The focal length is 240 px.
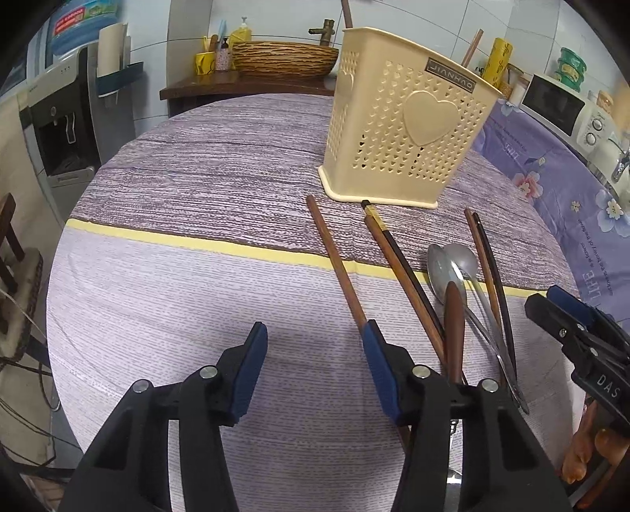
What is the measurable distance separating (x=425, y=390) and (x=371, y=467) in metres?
0.071

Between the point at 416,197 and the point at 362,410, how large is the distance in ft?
0.678

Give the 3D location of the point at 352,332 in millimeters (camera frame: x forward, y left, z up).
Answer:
(141, -22, -41)

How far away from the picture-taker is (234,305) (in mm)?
138

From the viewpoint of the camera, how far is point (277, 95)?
1.456 feet

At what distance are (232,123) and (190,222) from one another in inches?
8.75

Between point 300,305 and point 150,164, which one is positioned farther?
point 150,164

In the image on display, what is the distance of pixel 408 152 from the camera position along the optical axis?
0.604 ft

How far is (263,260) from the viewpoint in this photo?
0.534 feet

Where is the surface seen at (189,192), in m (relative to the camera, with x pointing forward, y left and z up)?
(0.194, 0.116, 0.067)

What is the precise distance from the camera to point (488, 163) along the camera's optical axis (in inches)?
16.77

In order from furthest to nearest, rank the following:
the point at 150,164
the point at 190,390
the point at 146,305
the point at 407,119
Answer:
the point at 150,164
the point at 407,119
the point at 146,305
the point at 190,390

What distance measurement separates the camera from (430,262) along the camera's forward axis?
6.75 inches

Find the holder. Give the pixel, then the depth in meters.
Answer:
(406,118), 0.154 meters

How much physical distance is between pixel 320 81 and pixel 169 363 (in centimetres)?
89.1

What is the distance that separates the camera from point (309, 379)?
0.119 meters

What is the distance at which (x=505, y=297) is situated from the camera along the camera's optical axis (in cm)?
18.2

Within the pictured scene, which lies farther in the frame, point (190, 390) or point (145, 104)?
point (145, 104)
